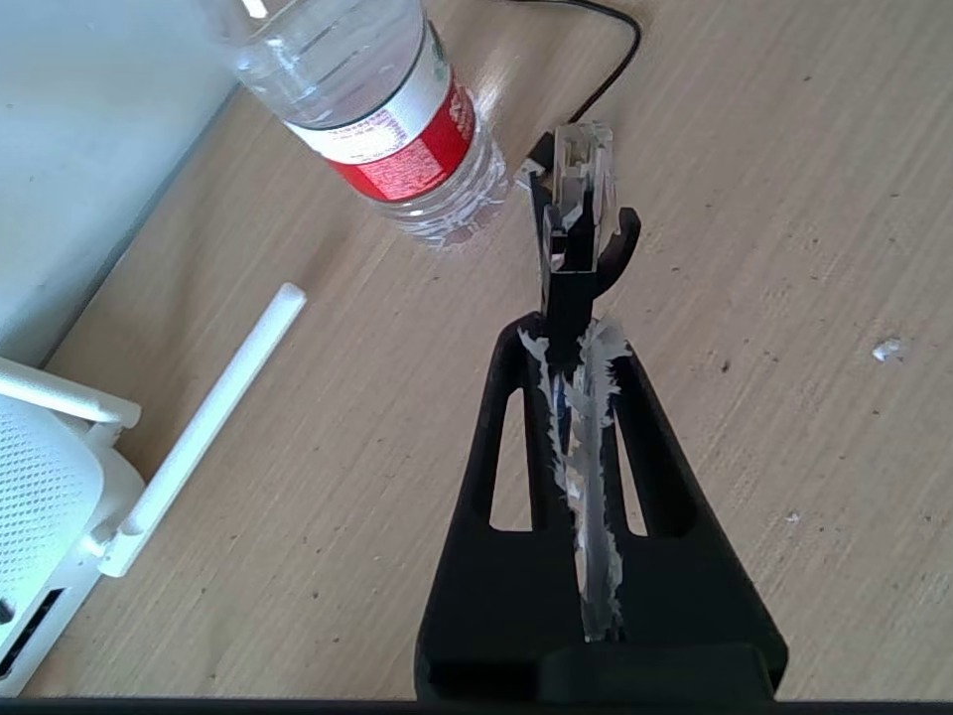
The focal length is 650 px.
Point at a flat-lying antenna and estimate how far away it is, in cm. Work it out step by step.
Location: (203, 426)
Endpoints: (103, 574), (300, 290)
Size in the image = √((300 − 103)² + (574 − 290)²) = 346 px
Physical size ≈ 17.6 cm
Distance = focal length × physical size ÷ size in the image = 650 × 17.6 ÷ 346 = 33.1 cm
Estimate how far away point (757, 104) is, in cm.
30.0
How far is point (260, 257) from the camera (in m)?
0.36
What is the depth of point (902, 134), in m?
0.28
